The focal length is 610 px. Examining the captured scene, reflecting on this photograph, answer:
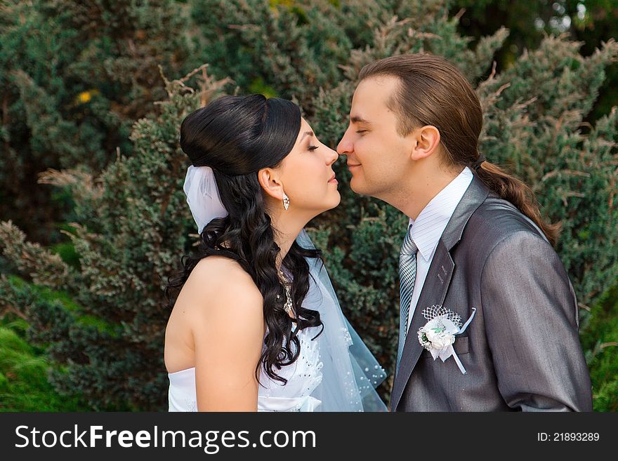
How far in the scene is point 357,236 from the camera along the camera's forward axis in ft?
12.9

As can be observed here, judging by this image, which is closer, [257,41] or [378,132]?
[378,132]

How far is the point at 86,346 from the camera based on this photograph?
173 inches

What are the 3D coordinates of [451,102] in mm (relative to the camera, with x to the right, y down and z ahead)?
(652, -583, 2781)

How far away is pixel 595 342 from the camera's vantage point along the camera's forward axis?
466 centimetres

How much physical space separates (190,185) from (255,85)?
3.12 m

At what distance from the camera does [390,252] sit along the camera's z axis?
12.7 ft

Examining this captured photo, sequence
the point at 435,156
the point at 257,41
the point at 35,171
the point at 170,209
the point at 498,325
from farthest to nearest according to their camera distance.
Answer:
the point at 35,171 > the point at 257,41 > the point at 170,209 > the point at 435,156 > the point at 498,325

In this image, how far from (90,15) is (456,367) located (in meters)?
4.81

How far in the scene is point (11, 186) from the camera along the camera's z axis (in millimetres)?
6395

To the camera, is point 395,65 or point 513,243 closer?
point 513,243

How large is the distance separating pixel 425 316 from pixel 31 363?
11.8 ft

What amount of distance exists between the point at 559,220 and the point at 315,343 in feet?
6.69

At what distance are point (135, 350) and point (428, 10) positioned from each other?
3711 mm

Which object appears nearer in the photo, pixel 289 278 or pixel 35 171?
pixel 289 278

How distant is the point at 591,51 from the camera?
25.8 feet

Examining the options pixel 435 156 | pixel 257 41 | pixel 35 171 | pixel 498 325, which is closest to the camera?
pixel 498 325

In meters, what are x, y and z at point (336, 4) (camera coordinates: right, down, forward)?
(0.36, -2.90, 7.80)

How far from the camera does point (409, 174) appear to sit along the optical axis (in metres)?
2.82

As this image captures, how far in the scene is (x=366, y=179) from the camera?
291 cm

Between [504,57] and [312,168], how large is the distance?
6.15 metres

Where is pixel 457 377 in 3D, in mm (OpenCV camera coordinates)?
(578, 574, 2373)

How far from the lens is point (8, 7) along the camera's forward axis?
616 cm
